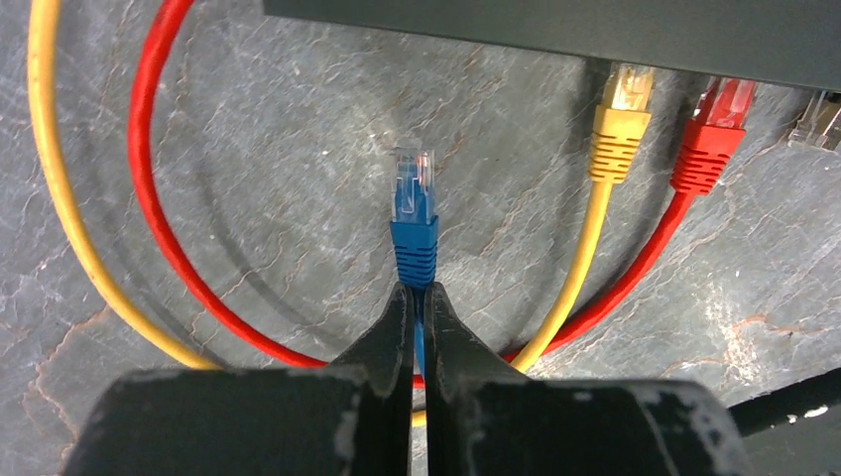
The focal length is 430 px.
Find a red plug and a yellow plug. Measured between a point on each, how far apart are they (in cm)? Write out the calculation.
Red plug: pixel (713, 134), depth ≈ 12.3 cm
Yellow plug: pixel (623, 118), depth ≈ 12.2 cm
Gap in the image plane ≈ 2.7 cm
Depth gap = 12.3 - 12.2 = 0.1 cm
Distance = sqrt(gap in the image plane^2 + depth gap^2) = sqrt(2.7^2 + 0.1^2) = 2.7 cm
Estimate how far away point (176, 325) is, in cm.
18.4
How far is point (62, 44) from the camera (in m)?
0.139
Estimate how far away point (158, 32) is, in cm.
10.6
